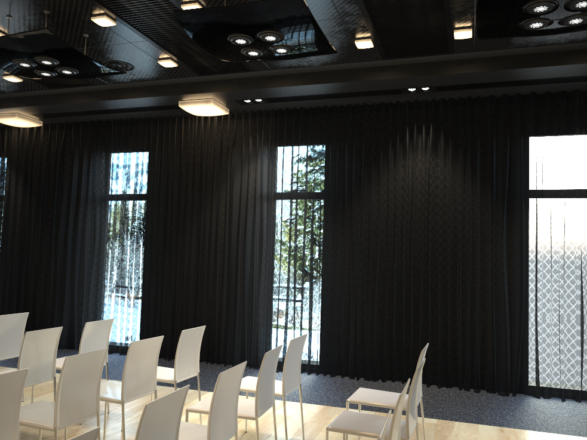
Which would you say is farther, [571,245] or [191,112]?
[191,112]

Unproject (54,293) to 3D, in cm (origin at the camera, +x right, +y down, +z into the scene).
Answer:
(-363, 111, 803)

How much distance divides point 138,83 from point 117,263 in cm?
260

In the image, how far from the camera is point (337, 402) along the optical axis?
5.52 m

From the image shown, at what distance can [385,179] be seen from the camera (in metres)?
6.67

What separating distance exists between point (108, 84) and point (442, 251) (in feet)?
15.6

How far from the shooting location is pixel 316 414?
5.07m

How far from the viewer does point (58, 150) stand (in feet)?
27.1

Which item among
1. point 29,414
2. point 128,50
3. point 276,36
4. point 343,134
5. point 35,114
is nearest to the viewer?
point 29,414

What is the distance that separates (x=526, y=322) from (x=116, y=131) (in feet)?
20.3

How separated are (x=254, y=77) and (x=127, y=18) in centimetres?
181

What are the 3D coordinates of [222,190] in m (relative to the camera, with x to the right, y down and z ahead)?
(-0.98, -0.41, 7.35)

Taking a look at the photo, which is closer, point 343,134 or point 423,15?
point 423,15

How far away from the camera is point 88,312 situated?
25.5ft

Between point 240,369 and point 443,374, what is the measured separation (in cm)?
391

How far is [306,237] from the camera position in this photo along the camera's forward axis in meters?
6.82

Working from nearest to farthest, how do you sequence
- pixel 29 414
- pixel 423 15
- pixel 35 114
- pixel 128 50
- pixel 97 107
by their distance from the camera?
pixel 29 414
pixel 423 15
pixel 128 50
pixel 97 107
pixel 35 114

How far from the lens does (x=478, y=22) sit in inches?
155

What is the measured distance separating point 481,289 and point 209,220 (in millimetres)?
3693

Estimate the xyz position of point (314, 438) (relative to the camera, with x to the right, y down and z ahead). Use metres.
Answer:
(0.18, 1.81, 4.37)

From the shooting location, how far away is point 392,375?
20.9ft

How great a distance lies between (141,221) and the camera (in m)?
7.69

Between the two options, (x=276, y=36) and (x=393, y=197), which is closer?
(x=276, y=36)
